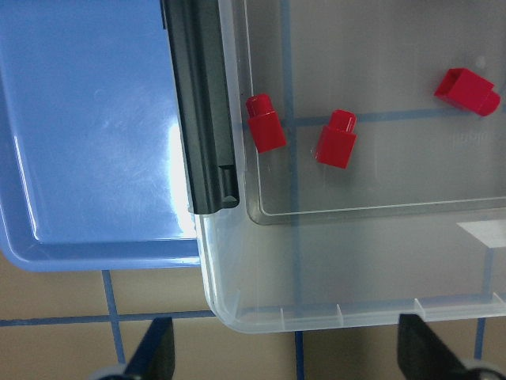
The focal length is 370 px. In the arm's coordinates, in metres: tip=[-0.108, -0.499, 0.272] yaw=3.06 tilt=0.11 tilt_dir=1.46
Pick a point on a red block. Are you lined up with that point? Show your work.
Red block: at (337, 138)
Spot straight below the gripper: (267, 189)
Offset right in the image ≈ 0.071 m
Offset up in the image ≈ 0.061 m
Image right, in the arm's axes = (cos(yaw), sin(yaw)) = (cos(3.06), sin(3.06)) = (-0.997, 0.082)
Image up, in the arm's axes = (-sin(yaw), cos(yaw)) = (-0.082, -0.997)
Move = offset right * image right + offset up * image up = 0.071 * (-0.997, 0.082) + 0.061 * (-0.082, -0.997) = (-0.076, -0.055) m
New position = tip + move = (-0.108, -0.499) + (-0.076, -0.055) = (-0.184, -0.554) m
Distance to move = sqrt((-0.076)^2 + (-0.055)^2) = 0.094 m
Lined up (within 0.02 m)? 0.094 >= 0.02, so no
